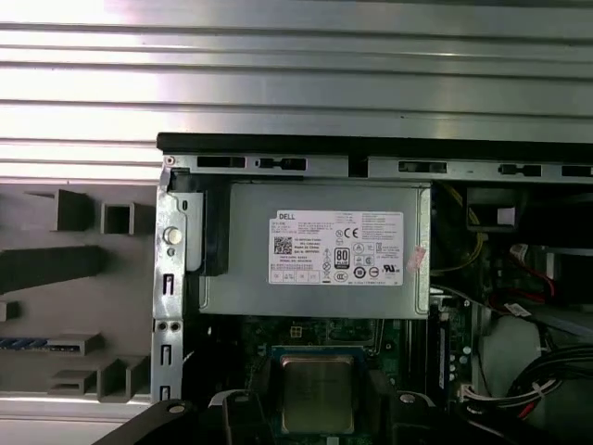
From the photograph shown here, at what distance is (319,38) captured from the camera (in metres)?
0.38

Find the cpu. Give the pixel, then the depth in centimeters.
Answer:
[317,394], 14.7 centimeters

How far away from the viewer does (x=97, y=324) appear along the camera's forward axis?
14.30 inches

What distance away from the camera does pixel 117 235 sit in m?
0.36

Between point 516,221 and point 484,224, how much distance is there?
1.8cm

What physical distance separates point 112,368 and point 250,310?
20.8 centimetres

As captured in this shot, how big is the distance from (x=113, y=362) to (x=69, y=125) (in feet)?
0.80

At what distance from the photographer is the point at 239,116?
1.226 ft

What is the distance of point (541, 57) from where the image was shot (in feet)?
1.23

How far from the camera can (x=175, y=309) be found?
0.649 ft

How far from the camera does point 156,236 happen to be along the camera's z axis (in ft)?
0.65

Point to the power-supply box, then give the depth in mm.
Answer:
(315, 245), 212 mm

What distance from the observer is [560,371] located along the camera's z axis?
0.935ft

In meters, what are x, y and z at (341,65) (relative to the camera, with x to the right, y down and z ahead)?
(0.046, -0.166, 0.375)

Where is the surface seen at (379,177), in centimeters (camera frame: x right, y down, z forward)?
(4.6, -2.7, 20.3)

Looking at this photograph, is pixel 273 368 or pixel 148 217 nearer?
pixel 273 368

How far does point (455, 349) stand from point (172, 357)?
0.862 feet

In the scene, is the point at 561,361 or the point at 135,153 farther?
the point at 135,153

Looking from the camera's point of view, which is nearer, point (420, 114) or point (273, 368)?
point (273, 368)
